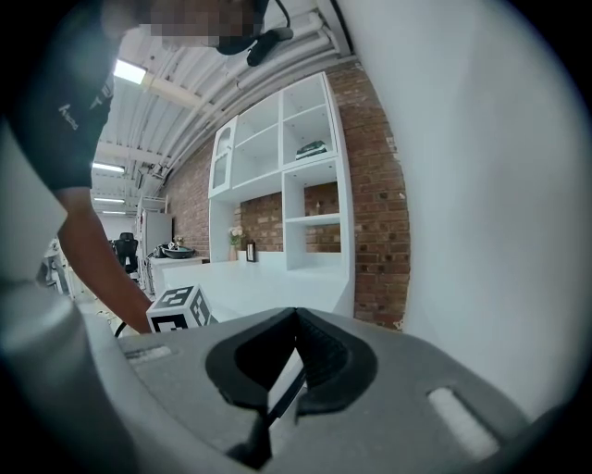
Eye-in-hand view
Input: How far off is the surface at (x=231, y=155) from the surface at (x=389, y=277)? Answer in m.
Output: 1.306
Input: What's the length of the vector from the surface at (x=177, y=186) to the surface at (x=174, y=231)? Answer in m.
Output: 0.951
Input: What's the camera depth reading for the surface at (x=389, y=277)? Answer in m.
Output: 0.706
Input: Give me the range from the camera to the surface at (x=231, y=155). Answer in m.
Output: 0.872
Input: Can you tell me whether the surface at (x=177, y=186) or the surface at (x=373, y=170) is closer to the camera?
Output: surface at (x=373, y=170)
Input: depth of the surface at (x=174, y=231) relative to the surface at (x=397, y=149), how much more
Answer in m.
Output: 1.623
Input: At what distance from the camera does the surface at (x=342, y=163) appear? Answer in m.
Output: 0.538
